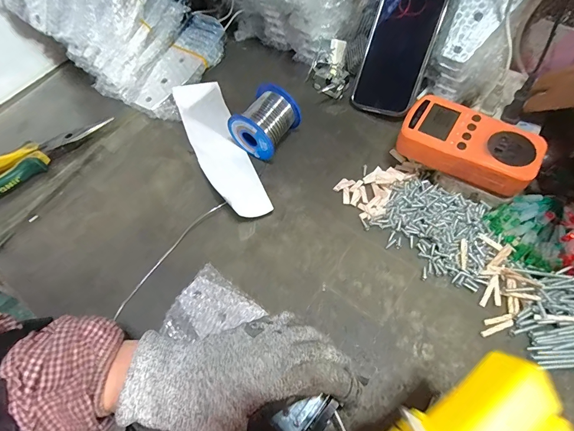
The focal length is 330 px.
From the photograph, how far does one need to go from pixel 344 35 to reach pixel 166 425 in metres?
0.489

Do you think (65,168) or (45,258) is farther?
(65,168)

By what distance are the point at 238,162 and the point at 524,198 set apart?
31.0cm

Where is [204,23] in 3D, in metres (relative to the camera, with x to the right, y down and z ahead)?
(-0.120, -0.279, 0.485)

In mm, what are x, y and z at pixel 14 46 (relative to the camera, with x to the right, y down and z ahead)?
(-379, -234, 464)

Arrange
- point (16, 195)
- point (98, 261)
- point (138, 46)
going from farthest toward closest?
point (138, 46) > point (16, 195) > point (98, 261)

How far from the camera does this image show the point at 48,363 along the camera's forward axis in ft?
0.765

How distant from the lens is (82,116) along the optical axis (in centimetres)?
45.3

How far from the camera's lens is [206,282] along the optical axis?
32.6 cm

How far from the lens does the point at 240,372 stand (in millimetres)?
236

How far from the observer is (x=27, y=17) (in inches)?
15.19

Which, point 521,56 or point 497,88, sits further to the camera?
point 521,56

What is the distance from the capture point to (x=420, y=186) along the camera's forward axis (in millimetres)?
370

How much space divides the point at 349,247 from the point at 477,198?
0.141 metres

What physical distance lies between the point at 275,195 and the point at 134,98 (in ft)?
0.789

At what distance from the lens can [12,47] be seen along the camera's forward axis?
46.4 centimetres

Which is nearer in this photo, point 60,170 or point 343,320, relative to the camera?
point 343,320

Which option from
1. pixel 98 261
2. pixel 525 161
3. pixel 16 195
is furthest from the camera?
pixel 16 195

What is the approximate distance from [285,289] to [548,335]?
0.239 meters

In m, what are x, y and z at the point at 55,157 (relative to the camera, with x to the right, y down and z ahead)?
(-0.294, -0.073, 0.423)

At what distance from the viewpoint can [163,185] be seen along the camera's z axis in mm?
402

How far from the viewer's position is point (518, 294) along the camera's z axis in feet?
1.018

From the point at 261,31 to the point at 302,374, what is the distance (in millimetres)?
475
